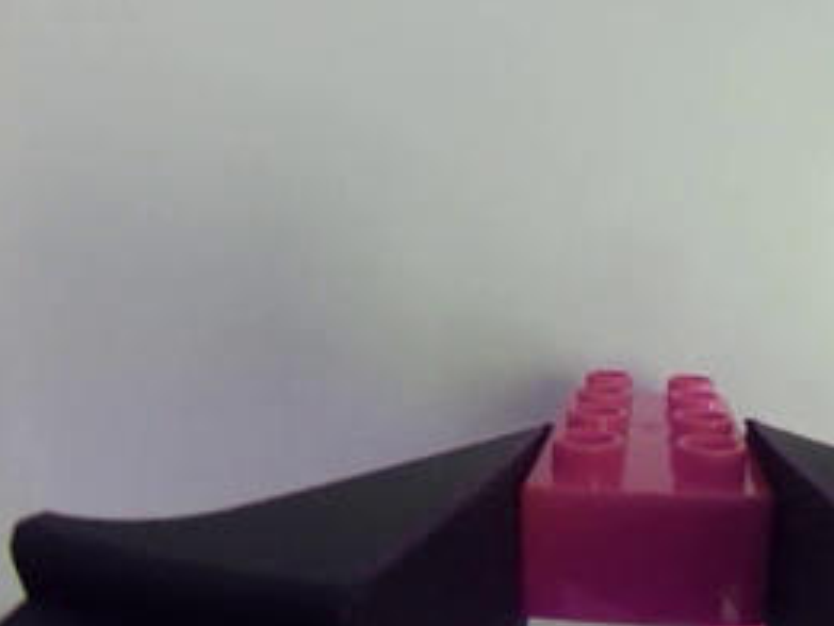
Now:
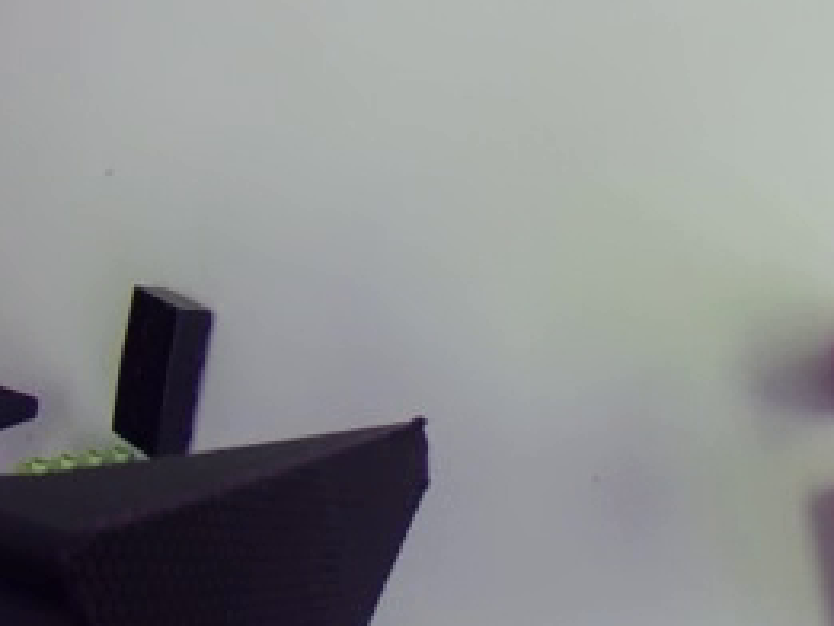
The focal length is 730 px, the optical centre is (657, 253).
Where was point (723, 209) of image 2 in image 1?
[517, 195]
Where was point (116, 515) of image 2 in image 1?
on the gripper
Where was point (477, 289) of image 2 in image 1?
[223, 292]
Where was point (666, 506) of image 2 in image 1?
hidden
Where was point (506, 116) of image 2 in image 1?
[262, 76]
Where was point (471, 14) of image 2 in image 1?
out of view
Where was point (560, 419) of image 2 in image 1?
[321, 458]
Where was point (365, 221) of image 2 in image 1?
[107, 207]
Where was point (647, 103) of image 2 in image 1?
[428, 59]
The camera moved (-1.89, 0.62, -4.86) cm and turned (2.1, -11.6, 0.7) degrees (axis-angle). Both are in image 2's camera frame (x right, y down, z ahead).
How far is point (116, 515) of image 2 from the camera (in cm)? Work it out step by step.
In image 1: it moves with the camera, so can't triangulate
Estimated depth: about 4.5 cm
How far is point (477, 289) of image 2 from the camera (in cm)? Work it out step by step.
In image 1: (223, 292)
Lens distortion: too large to triangulate
Estimated depth: about 23.4 cm
